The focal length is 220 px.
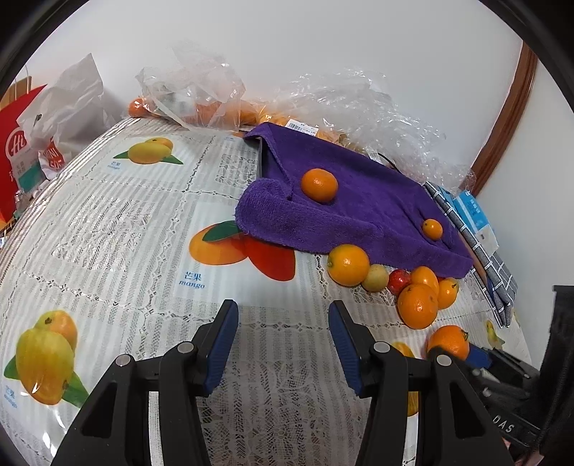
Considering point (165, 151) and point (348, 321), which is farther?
point (165, 151)

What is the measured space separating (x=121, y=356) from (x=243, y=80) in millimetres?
486

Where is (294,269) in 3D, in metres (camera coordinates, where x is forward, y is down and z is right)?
(0.170, 0.017, 0.009)

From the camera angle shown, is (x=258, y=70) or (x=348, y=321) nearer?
(x=348, y=321)

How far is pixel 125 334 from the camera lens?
0.094 meters

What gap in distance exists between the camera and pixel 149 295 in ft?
0.378

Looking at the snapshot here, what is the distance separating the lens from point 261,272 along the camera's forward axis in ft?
0.513

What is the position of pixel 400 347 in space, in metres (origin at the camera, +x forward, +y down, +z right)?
(0.149, 0.081, 0.096)

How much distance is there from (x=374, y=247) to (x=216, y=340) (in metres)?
0.149

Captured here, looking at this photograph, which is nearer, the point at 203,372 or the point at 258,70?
the point at 203,372

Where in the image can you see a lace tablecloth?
[118,215]

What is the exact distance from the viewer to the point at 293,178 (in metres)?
0.255

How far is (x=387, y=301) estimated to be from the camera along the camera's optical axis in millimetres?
181

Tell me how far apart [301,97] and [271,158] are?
0.836 feet

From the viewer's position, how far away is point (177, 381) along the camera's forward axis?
0.055 metres

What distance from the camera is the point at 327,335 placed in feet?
0.457

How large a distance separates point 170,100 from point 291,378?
333mm

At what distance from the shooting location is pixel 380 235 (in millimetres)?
176
